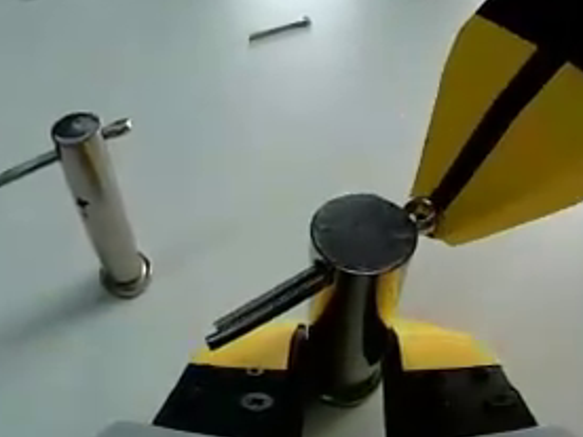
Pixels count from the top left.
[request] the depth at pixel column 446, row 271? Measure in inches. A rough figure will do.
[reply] 6 in.
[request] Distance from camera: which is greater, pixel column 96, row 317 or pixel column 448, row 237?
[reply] Pixel column 96, row 317.
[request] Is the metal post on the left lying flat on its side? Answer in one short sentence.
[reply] No, it is standing upright.
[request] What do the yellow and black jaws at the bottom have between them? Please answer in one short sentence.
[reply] They have a shiny metal cylinder with a thin metal pin through it.
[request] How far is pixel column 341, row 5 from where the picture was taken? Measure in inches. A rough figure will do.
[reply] 13 in.
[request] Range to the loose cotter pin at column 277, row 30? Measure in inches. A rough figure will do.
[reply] 11 in.
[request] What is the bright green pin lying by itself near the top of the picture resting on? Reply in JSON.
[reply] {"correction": "The pin lying by itself near the top is grey metal, not bright green.", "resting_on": "a pale, smooth surface"}
